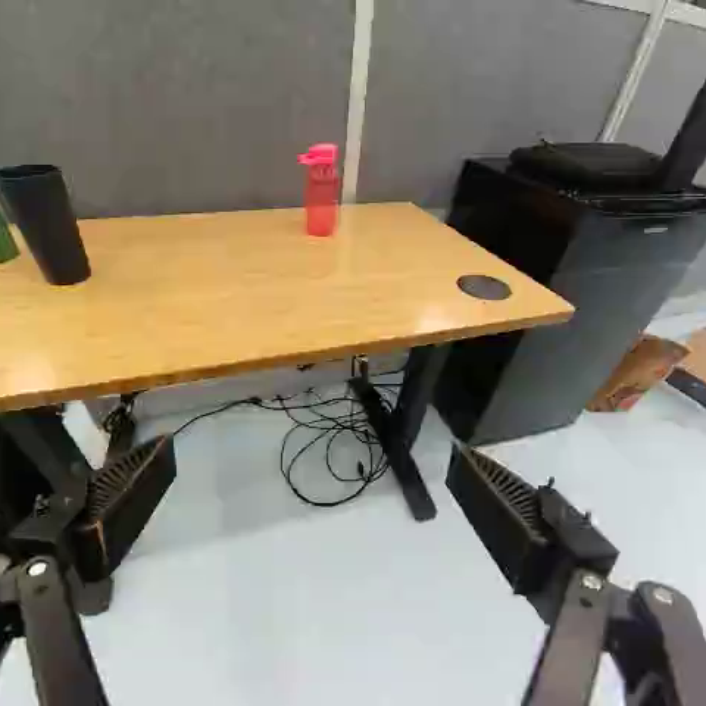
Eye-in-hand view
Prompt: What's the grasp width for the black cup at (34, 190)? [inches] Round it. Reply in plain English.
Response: A grasp on the black cup at (34, 190) requires a jaw opening of about 3 in.

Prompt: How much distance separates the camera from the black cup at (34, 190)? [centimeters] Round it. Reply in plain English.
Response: The black cup at (34, 190) is at a depth of 51 cm.

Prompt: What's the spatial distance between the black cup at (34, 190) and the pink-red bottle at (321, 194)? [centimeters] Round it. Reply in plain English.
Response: As the crow flies, the black cup at (34, 190) to the pink-red bottle at (321, 194) is 51 cm.

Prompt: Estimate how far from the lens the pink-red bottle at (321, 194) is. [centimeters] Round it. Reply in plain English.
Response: Looking through the camera, the pink-red bottle at (321, 194) is about 76 cm away.

